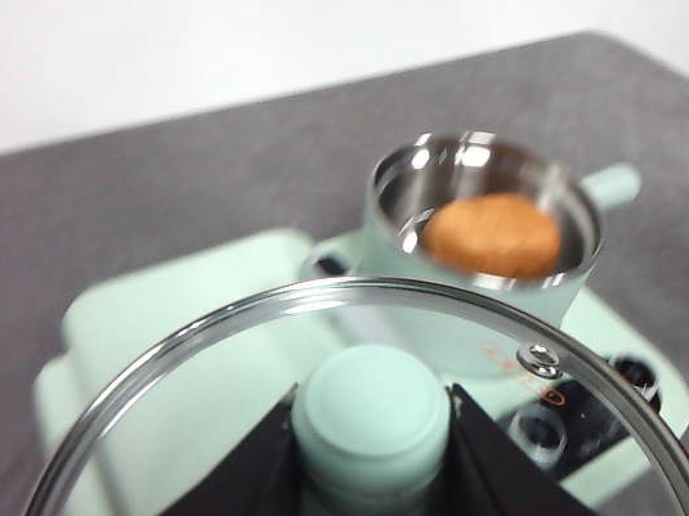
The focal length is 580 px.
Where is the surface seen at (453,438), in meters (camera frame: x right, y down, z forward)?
(0.018, 0.030, 0.097)

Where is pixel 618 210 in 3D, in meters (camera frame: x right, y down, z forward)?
(0.302, -0.053, 0.634)

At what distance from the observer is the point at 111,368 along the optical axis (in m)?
0.34

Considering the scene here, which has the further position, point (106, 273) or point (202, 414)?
point (106, 273)

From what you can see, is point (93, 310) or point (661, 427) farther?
point (93, 310)

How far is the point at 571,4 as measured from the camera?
93.6 cm

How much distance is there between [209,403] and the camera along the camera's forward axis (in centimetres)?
32.2

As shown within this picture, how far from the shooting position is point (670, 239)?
602mm

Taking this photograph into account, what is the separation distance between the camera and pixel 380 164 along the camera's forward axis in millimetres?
402

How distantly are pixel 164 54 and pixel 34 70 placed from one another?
0.13 meters

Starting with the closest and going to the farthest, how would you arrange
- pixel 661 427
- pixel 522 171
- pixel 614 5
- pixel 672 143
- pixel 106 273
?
pixel 661 427 < pixel 522 171 < pixel 106 273 < pixel 672 143 < pixel 614 5

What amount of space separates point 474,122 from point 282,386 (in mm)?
525

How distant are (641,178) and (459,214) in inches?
16.39

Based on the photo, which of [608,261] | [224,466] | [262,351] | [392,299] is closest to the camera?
[224,466]

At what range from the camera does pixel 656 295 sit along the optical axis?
0.54 meters

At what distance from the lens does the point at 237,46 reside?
68.4cm

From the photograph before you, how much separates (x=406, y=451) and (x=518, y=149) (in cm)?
37.5

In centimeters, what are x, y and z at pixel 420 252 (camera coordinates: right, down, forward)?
(4.5, -0.3, 34.5)

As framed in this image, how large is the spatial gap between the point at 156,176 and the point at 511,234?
39.0 cm

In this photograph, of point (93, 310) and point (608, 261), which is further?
point (608, 261)

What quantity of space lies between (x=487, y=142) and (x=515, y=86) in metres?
0.44

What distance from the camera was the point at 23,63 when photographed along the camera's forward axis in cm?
58.0

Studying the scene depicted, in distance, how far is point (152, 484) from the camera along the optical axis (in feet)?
0.94
